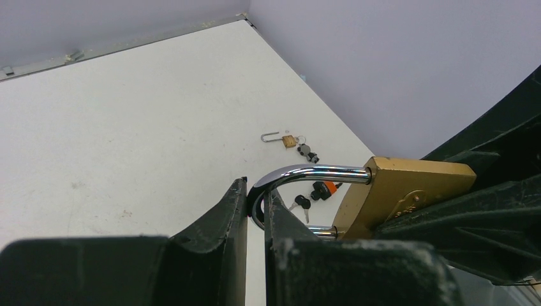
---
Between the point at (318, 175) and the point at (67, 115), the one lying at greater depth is the point at (67, 115).
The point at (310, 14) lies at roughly 76 centimetres from the camera.
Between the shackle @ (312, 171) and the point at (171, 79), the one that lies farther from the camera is the point at (171, 79).
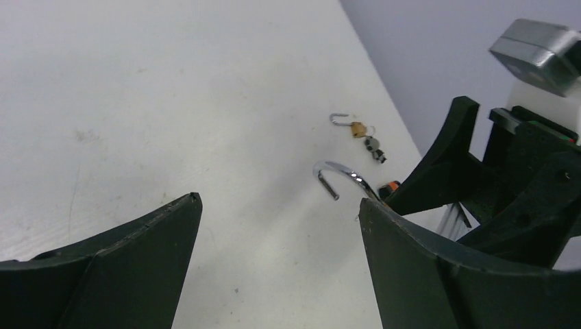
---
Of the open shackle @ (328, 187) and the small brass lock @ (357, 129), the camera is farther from the small brass lock.
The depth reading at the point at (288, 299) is 37 centimetres.
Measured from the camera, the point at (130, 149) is 31 centimetres away.
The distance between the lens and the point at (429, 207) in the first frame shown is 13 centimetres.
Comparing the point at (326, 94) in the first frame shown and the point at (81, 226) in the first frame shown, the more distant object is the point at (326, 94) in the first frame shown.
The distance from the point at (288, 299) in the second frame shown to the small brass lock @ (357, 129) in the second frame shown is 33 centimetres.
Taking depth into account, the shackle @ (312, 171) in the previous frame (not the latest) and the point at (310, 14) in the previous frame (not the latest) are 75 centimetres apart.
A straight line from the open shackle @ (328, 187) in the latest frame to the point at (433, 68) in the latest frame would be 42 centimetres long.
